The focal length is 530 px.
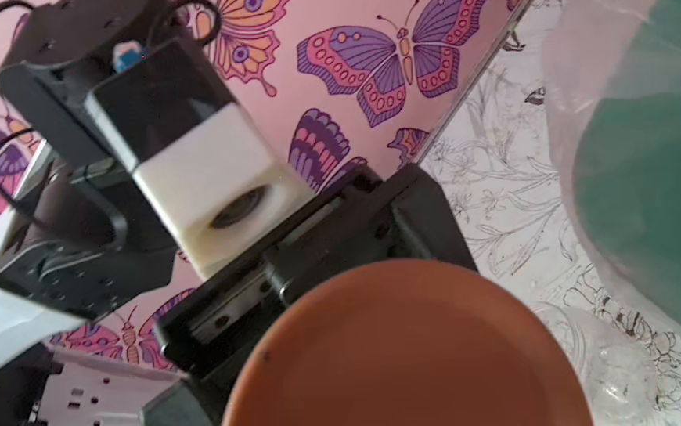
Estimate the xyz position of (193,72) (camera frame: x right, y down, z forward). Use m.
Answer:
(-0.036, -0.033, 0.140)

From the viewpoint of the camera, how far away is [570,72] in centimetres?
23.1

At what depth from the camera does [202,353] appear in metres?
0.203

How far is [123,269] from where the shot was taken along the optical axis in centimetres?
27.3

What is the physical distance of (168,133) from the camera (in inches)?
5.29

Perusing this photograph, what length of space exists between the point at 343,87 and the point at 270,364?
66.3 centimetres

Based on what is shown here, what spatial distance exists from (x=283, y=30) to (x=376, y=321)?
0.625 m

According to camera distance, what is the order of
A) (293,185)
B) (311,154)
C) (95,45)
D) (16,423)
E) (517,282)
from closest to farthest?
(293,185) → (95,45) → (16,423) → (517,282) → (311,154)

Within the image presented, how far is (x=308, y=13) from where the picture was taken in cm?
68.6

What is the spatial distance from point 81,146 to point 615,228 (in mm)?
229

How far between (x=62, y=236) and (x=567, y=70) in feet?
0.800

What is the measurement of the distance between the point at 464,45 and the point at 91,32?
2.126 feet

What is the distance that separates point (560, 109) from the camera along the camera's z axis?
0.230 meters

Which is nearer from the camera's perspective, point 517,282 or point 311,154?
point 517,282

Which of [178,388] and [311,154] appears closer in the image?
[178,388]

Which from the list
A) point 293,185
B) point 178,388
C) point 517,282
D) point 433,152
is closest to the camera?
point 293,185

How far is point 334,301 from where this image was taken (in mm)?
113

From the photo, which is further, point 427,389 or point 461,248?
point 461,248

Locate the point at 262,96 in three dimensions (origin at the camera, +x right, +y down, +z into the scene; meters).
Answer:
(-0.097, -0.144, 0.720)

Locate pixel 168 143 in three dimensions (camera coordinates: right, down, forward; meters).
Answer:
(-0.040, -0.016, 0.133)

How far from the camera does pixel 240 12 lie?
662mm

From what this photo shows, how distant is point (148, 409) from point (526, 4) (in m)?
0.704

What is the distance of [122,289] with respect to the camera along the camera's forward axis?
285 millimetres
